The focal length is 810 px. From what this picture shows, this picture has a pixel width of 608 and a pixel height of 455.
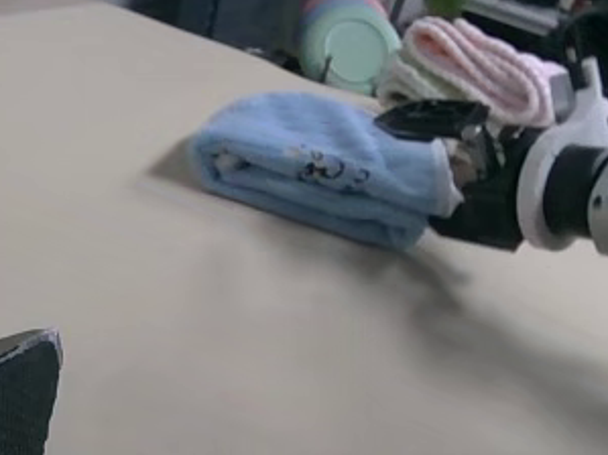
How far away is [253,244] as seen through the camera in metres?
0.441

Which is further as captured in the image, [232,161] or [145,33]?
[145,33]

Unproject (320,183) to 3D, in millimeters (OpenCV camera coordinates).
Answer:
(9, -26, 488)

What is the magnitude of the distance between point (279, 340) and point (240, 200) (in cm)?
14.9

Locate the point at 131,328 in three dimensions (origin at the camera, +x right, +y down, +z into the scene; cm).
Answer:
(-7.3, 4.2, 33.1)

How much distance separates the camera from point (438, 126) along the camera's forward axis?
0.425 m

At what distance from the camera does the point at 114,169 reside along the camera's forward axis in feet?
1.566

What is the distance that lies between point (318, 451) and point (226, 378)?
49 millimetres

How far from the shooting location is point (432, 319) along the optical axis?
0.424m

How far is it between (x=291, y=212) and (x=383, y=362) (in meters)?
0.146

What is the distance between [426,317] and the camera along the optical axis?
424mm

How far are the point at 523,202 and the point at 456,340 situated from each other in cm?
7.8

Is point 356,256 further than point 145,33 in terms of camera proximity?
No

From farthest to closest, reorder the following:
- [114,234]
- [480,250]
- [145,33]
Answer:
[145,33]
[480,250]
[114,234]

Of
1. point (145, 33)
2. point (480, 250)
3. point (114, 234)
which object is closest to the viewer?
point (114, 234)

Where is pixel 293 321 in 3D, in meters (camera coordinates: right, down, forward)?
(-0.005, 0.045, 0.379)

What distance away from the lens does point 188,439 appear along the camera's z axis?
277 millimetres

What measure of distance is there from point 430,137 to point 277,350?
0.492 ft

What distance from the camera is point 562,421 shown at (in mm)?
370

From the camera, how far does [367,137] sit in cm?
52.7

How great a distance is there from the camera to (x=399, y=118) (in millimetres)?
436

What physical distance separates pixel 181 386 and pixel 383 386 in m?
0.094
